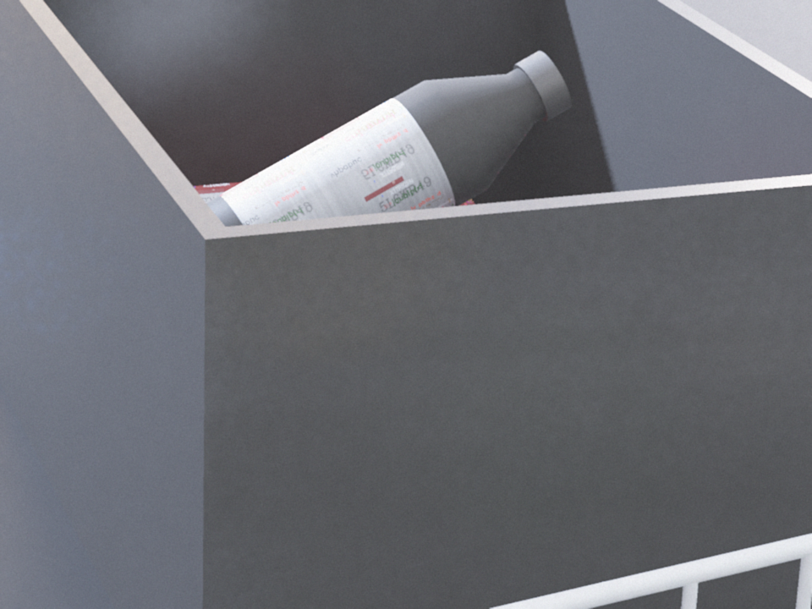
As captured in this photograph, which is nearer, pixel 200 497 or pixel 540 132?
pixel 200 497

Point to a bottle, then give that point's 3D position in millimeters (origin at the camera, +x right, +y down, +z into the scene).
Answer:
(406, 150), at (0, -69, 1165)

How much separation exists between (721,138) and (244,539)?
33.5 centimetres

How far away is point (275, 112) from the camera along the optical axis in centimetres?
132.8

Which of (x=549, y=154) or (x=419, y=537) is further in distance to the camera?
(x=549, y=154)

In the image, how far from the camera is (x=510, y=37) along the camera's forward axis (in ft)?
4.453

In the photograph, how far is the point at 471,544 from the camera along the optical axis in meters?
0.994

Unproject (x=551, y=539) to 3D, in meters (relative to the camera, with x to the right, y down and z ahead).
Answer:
(0.056, 0.091, 1.006)

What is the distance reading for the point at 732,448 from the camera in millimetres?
1019

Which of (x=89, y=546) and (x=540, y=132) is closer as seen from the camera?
(x=89, y=546)

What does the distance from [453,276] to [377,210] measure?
220 mm

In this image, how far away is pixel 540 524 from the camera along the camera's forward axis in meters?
1.002

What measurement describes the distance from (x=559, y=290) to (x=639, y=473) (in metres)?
0.089

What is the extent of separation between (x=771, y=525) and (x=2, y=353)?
1.472 feet

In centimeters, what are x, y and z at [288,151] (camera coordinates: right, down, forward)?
(-6.0, -7.9, 133.9)

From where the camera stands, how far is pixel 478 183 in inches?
46.54

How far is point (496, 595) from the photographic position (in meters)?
1.007

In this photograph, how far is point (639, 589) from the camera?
887 millimetres
